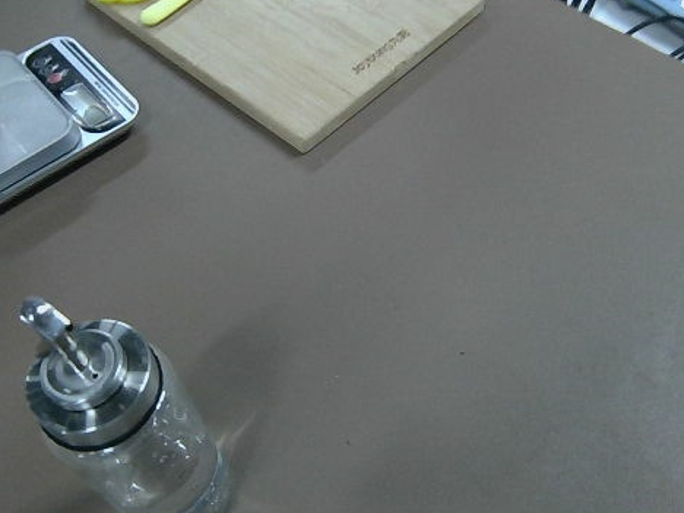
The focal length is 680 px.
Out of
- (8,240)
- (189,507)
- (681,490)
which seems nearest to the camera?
(189,507)

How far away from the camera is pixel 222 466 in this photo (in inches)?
15.00

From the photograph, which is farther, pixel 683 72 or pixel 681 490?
pixel 683 72

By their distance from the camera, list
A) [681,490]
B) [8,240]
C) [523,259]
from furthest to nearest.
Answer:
[8,240] → [523,259] → [681,490]

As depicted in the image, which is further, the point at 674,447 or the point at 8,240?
the point at 8,240

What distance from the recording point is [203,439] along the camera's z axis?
34.2 cm

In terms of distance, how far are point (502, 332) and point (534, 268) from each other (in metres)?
0.058

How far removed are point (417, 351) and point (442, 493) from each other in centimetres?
9.2

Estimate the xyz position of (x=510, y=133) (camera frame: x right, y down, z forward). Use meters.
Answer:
(0.138, -0.100, 0.554)

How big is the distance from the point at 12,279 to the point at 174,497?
0.841 ft

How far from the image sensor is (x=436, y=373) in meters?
0.441

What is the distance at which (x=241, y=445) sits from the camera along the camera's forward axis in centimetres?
42.1

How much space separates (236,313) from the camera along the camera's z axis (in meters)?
0.473

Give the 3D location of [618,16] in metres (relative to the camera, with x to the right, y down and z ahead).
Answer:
(0.312, -0.270, 0.763)

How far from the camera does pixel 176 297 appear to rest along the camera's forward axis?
0.482m

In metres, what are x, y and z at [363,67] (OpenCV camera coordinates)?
(0.018, -0.163, 0.583)

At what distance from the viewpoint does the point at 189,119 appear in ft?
1.910

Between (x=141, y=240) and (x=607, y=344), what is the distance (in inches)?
13.39

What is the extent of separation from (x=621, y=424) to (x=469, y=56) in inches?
13.62

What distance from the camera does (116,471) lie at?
28.7 centimetres

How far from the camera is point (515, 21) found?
2.070 feet
